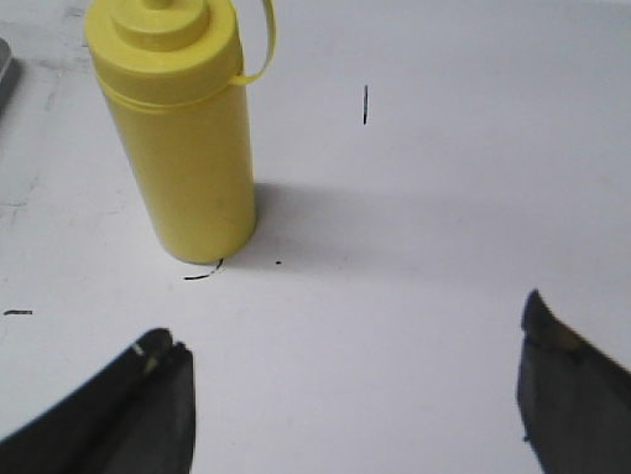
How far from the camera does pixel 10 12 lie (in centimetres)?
47.1

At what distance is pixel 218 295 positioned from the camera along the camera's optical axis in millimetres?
366

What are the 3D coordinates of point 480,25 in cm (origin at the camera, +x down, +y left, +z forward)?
(-17.5, -13.7, 49.2)

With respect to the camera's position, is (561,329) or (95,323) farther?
(95,323)

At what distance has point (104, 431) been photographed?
3.27 inches

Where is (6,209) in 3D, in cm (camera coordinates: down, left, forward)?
(-1.7, 19.0, 38.7)

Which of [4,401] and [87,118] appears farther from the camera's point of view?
[87,118]

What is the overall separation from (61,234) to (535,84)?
35.4 cm

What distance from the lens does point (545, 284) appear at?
14.90 inches

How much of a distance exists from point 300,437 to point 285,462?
0.046ft

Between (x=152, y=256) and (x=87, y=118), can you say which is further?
(x=87, y=118)

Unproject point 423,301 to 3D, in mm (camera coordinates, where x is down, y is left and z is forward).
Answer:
(39, -66, 369)

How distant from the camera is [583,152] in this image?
1.413ft

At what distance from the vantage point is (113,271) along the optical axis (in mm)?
371

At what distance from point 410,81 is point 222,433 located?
0.931 ft

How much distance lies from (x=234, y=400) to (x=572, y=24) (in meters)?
0.404

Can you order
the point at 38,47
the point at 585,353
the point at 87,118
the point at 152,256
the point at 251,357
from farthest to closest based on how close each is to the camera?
the point at 38,47, the point at 87,118, the point at 152,256, the point at 251,357, the point at 585,353

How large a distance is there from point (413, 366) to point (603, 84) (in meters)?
0.281

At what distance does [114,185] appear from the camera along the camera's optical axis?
1.313 feet

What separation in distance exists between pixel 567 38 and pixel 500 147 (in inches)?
5.37

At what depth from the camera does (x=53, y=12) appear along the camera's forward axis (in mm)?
473

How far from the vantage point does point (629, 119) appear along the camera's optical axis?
0.448 m

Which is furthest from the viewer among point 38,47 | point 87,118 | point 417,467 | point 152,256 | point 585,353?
point 38,47
